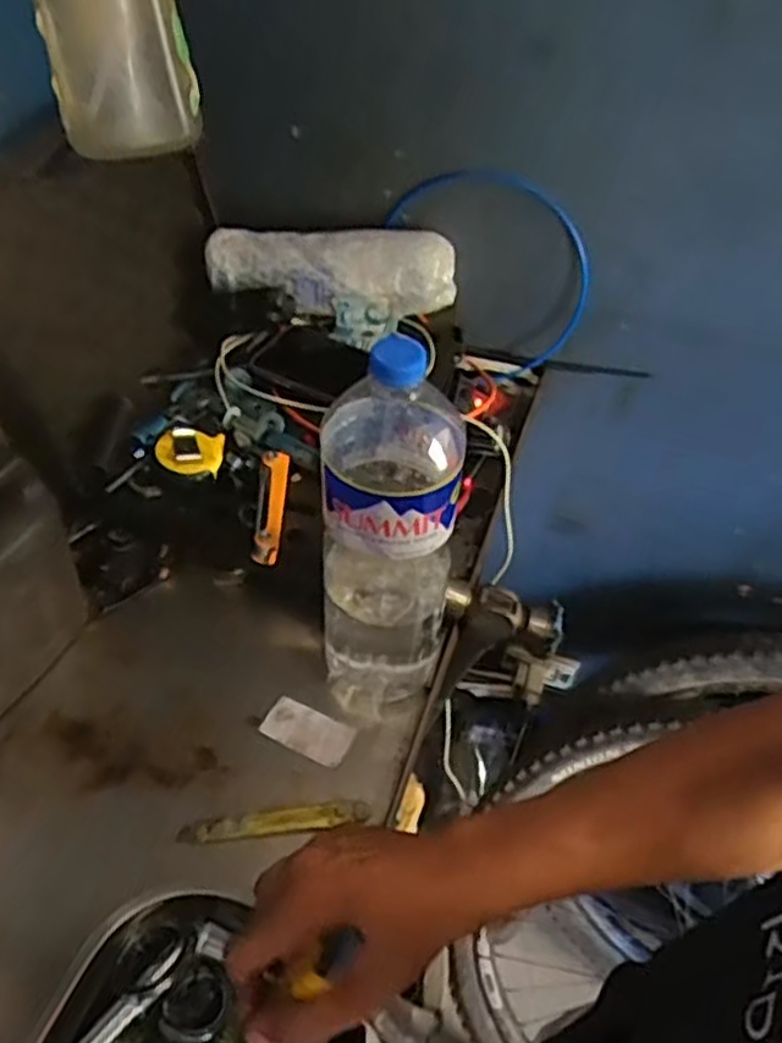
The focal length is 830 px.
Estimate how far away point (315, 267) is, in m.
0.816
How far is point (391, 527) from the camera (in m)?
0.520
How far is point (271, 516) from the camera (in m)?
0.680
